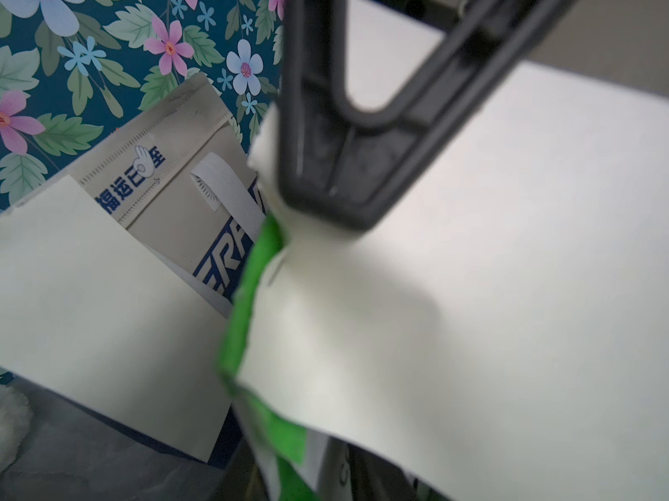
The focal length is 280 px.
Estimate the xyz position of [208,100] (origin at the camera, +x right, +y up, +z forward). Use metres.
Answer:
(-0.099, 0.110, 0.215)

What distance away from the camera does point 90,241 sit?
13.4cm

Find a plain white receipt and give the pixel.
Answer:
(537,282)

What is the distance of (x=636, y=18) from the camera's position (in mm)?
261

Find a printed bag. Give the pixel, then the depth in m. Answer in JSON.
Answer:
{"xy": [190, 195], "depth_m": 0.199}

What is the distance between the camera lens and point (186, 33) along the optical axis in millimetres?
421

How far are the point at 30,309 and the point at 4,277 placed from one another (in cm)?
1.5

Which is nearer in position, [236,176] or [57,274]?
[57,274]

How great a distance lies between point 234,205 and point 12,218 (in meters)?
0.131

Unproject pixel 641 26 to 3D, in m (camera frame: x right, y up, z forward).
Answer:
(0.265, 0.182, 0.264)

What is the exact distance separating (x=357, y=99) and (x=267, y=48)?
606 mm

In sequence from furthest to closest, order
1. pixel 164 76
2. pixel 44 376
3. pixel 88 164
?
pixel 164 76
pixel 88 164
pixel 44 376

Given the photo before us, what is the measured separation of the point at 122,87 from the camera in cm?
38.0

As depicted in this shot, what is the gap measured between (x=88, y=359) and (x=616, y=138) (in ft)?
0.606

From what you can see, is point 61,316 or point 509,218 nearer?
point 509,218

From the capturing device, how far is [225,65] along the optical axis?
47.9cm

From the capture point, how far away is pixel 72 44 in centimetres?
32.6

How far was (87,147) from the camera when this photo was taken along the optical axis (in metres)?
0.368

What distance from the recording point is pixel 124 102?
38.7cm
